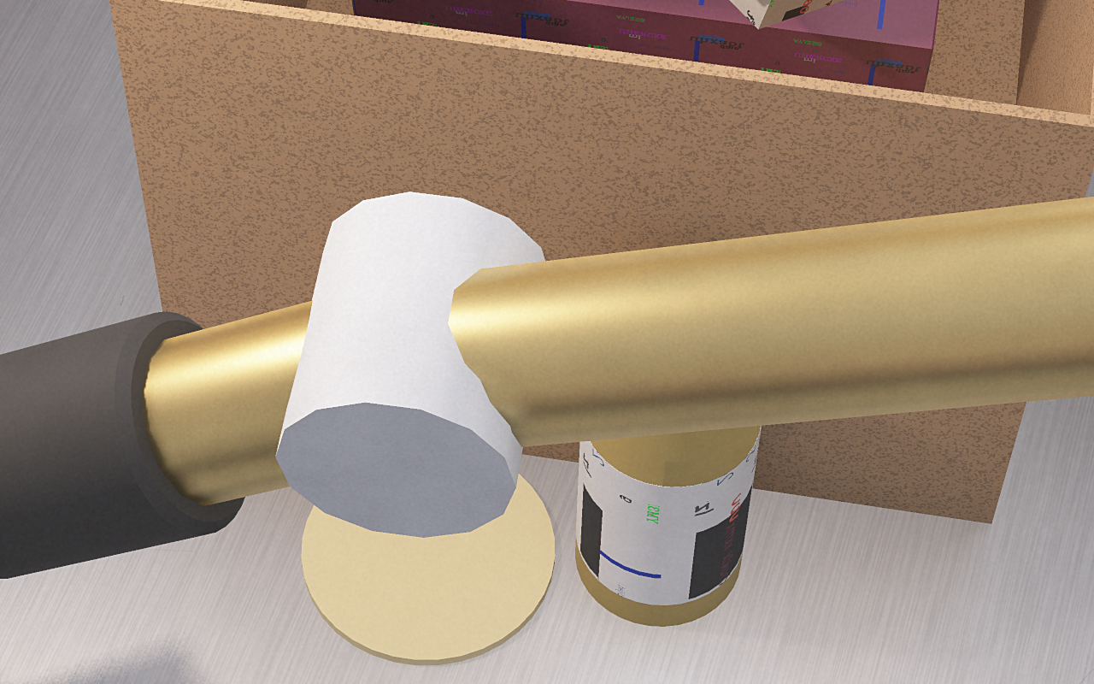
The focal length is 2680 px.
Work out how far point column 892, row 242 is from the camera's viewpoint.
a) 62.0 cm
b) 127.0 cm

a

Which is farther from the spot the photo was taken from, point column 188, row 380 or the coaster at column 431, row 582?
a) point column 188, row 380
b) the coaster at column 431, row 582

b

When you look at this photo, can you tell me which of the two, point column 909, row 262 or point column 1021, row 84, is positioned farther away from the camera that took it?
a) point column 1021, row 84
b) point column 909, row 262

a

